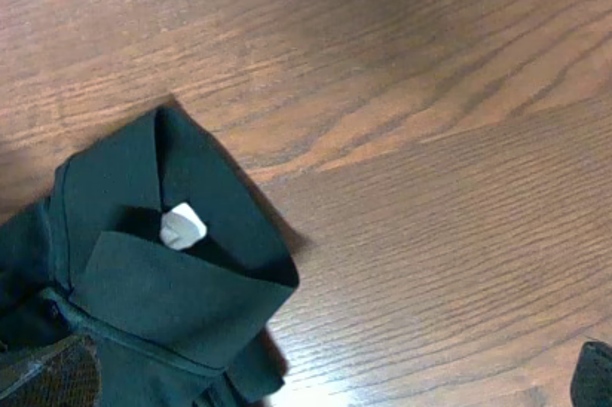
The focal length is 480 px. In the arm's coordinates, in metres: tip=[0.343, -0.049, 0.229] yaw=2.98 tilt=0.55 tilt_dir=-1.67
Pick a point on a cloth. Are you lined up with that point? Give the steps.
Cloth: at (75, 271)
Going straight down, the gripper lands at: (349, 295)
Error right in the image: about -0.168 m
Error up in the image: about 0.015 m
Image right, in the arm's axes = (cos(yaw), sin(yaw)) = (cos(2.98), sin(2.98)) = (-0.987, 0.161)
Image up, in the arm's axes = (-sin(yaw), cos(yaw)) = (-0.161, -0.987)
Move = error right * image right + error up * image up = -0.168 * (-0.987, 0.161) + 0.015 * (-0.161, -0.987) = (0.163, -0.042) m
Goal = tip + move = (0.343, -0.049) + (0.163, -0.042) = (0.506, -0.091) m
Distance to move = sqrt(0.163^2 + (-0.042)^2) = 0.168 m
Lined up (within 0.02 m)? 0.168 >= 0.02, so no
